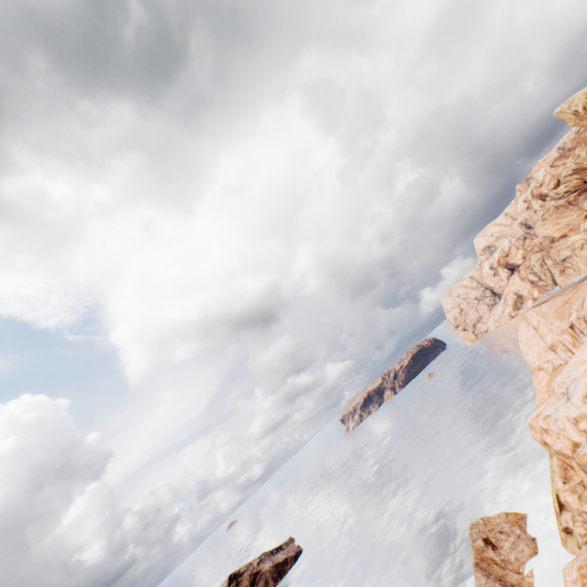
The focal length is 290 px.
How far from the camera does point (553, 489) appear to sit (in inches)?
1307

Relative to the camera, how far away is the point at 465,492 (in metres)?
52.9

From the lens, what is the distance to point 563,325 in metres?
27.0

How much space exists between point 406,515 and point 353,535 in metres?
19.2

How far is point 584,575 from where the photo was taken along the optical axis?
21.5 m

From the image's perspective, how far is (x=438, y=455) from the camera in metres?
73.8

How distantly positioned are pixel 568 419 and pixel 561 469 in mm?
31444

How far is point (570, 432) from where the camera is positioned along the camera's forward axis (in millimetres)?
13352

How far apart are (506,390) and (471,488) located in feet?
112

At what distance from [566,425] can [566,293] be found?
23.8 m

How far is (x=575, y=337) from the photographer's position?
26016mm

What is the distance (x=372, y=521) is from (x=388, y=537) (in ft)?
40.5

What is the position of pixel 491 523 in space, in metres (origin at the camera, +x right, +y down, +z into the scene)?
(27.36, 31.80, 40.62)

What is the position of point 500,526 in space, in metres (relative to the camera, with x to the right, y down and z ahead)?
(27.66, 31.09, 39.25)

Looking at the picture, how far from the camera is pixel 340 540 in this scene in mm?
75188

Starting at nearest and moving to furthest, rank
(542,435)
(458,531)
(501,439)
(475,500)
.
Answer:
(542,435), (458,531), (475,500), (501,439)

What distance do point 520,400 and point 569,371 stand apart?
58.0 meters

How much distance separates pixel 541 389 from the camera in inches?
1421

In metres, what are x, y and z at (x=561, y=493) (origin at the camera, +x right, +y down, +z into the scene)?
(29.59, 22.11, 32.38)

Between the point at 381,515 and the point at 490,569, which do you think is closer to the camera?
the point at 490,569

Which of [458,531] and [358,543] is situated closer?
[458,531]

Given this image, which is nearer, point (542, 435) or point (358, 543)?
point (542, 435)

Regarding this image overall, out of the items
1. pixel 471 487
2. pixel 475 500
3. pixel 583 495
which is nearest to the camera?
pixel 583 495
